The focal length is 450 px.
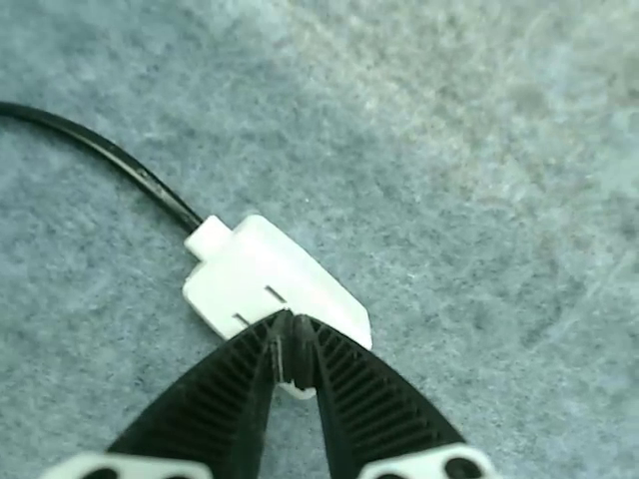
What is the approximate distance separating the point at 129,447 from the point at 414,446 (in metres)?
0.05

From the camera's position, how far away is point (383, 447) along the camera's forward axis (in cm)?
8.2

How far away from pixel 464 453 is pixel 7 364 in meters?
0.17

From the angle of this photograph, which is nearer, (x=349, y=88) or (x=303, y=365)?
(x=303, y=365)

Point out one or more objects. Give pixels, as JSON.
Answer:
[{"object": "outlet socket", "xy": [262, 289]}]

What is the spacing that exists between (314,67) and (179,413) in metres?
0.12

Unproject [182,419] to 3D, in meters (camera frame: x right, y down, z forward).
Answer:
(-0.028, 0.034, 0.086)

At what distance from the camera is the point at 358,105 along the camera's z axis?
161 millimetres

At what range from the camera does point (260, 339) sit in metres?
0.11

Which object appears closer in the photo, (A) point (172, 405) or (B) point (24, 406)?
(A) point (172, 405)

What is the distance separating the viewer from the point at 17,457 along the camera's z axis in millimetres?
179

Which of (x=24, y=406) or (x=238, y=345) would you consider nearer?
(x=238, y=345)

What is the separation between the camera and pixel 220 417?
0.09 m

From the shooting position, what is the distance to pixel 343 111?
160 millimetres

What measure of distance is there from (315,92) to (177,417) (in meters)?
0.12

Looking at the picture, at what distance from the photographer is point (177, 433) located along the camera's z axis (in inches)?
3.28

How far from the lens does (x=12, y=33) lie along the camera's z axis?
0.488 ft

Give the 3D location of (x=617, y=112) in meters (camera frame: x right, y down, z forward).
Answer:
(0.103, -0.046, 0.161)
